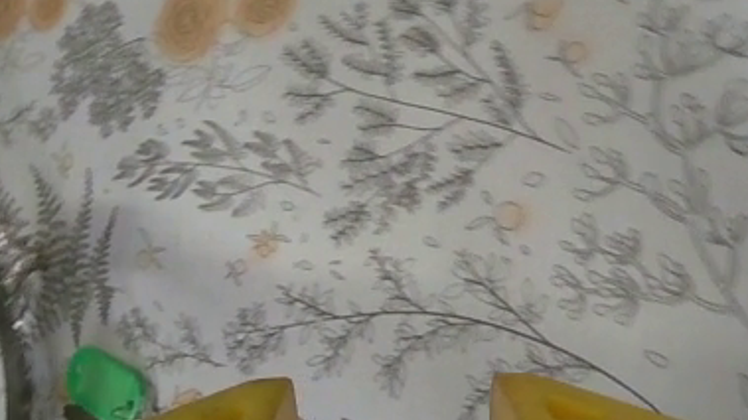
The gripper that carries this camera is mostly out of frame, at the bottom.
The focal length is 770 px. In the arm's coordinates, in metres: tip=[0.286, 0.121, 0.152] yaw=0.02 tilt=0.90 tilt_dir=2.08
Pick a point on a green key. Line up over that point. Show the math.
Green key: at (103, 387)
Going straight down, the gripper lands at: (657, 389)
Offset right in the image ≈ -0.213 m
Offset up in the image ≈ 0.002 m
Image right, in the arm's axes = (cos(yaw), sin(yaw)) = (cos(0.02), sin(0.02)) = (1.000, 0.020)
Image up, in the arm's axes = (-sin(yaw), cos(yaw)) = (-0.020, 1.000)
Move = offset right × image right + offset up × image up = -0.213 × (1.000, 0.020) + 0.002 × (-0.020, 1.000) = (-0.213, -0.002) m
New position = tip + move = (0.286, 0.121) + (-0.213, -0.002) = (0.073, 0.119) m
Distance to move = √((-0.213)² + (-0.002)²) = 0.213 m
Lined up before the move (within 0.02 m)? 0.213 ≥ 0.02, so no
